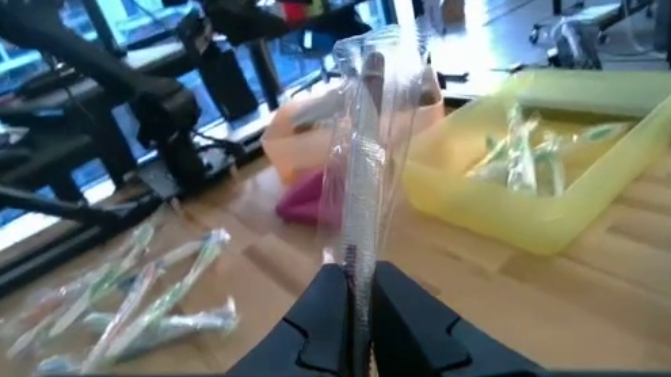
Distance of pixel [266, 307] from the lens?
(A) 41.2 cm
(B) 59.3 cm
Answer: A
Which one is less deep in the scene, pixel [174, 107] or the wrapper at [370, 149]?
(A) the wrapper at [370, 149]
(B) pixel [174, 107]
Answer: A
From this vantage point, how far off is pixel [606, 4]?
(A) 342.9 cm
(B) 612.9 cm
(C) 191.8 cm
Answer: A
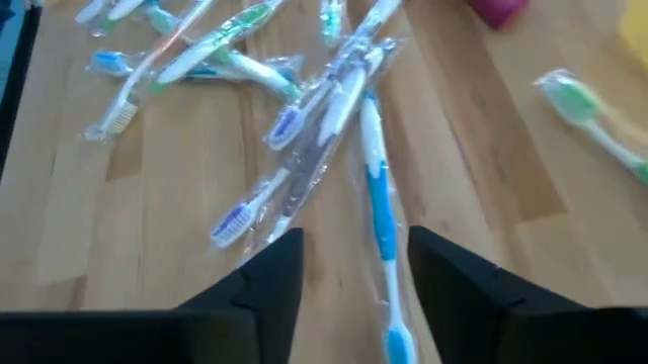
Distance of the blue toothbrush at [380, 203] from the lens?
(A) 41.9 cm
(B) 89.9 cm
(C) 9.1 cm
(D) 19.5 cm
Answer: D
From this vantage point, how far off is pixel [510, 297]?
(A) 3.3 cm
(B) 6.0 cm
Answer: B
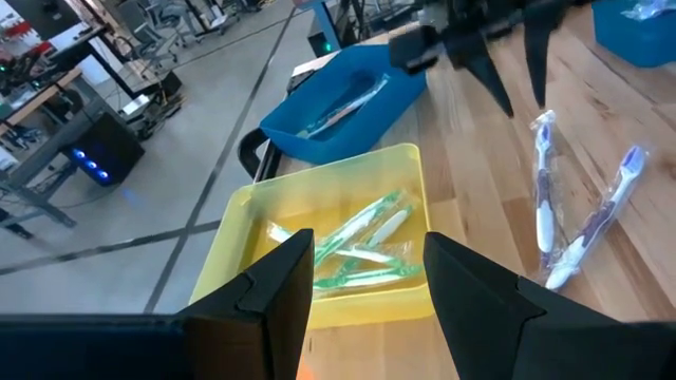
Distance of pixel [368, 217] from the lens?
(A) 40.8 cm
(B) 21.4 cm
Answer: A
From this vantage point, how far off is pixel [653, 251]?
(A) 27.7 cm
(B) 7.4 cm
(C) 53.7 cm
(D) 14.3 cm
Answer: A
